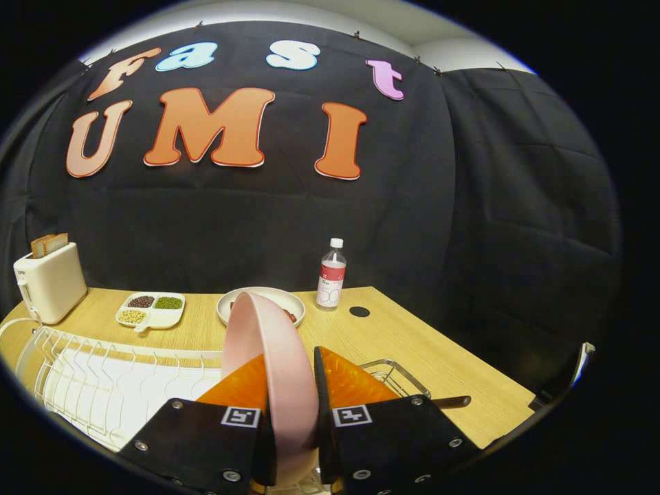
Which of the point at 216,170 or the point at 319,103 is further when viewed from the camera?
the point at 319,103

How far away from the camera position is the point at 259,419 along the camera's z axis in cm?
5.4

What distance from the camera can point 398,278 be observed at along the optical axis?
804mm

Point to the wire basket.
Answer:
[395,375]

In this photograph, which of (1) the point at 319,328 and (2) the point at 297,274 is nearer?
(1) the point at 319,328

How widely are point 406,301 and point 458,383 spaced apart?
581 mm

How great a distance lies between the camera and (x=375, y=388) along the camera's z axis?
8.6cm

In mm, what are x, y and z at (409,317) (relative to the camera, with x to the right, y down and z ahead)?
(206, 197, 518)

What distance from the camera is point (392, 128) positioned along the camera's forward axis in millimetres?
665

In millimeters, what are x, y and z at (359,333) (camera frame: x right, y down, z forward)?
(66, 203, 435)

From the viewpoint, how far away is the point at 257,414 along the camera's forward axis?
2.26 inches

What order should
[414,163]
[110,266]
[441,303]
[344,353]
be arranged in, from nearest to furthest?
1. [344,353]
2. [110,266]
3. [414,163]
4. [441,303]

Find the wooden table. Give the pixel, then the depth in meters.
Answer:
(419, 344), 0.401 meters

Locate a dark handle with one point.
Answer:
(450, 400)

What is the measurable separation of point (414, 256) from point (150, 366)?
83.9 cm

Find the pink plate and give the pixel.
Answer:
(268, 358)

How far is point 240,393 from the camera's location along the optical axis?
0.08m

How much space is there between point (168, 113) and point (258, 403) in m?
0.72

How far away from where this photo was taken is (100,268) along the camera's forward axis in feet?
1.34

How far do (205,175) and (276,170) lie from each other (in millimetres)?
189

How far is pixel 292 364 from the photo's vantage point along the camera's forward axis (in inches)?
3.75

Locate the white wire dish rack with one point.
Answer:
(103, 378)
